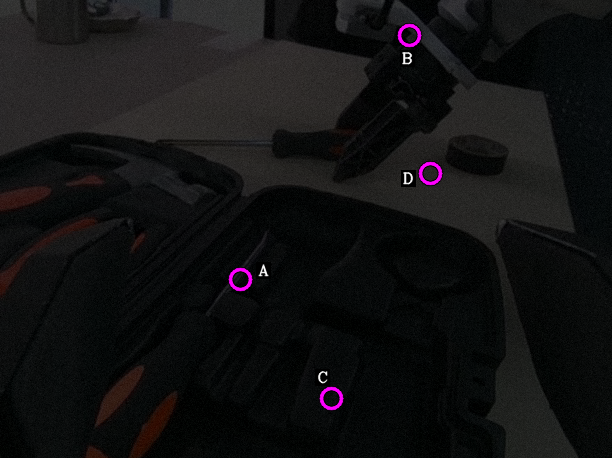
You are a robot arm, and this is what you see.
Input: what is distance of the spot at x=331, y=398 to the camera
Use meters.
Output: 0.20 m.
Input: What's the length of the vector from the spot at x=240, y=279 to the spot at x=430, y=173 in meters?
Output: 0.24 m.
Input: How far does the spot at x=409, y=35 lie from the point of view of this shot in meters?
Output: 0.39 m.
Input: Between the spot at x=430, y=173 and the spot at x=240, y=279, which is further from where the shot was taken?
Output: The spot at x=430, y=173.
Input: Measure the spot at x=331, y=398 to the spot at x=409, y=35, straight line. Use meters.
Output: 0.28 m.
